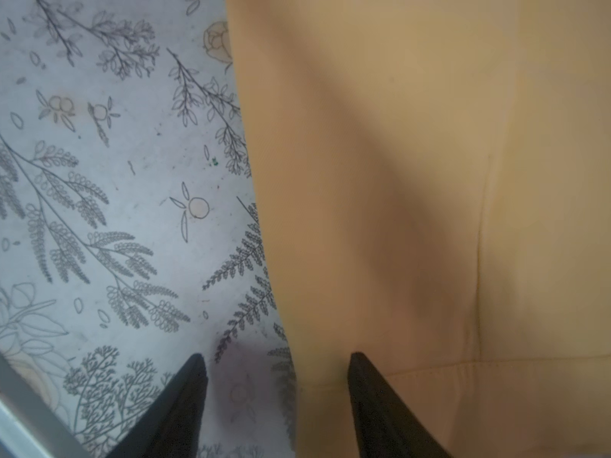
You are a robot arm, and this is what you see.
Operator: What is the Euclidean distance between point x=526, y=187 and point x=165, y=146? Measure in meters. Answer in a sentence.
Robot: It's about 0.150 meters.
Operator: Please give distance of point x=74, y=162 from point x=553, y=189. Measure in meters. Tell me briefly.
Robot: Approximately 0.195 meters.
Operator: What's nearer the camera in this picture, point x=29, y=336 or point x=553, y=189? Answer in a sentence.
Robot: Point x=29, y=336 is the nearer one.
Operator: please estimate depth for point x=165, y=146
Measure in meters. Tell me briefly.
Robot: Close to 0.099 meters.
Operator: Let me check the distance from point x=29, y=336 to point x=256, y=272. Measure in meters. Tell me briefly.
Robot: Best guess: 0.090 meters.
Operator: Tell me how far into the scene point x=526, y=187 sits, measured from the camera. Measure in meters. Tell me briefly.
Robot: 0.118 meters, roughly.
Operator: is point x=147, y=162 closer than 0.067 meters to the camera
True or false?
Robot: False.
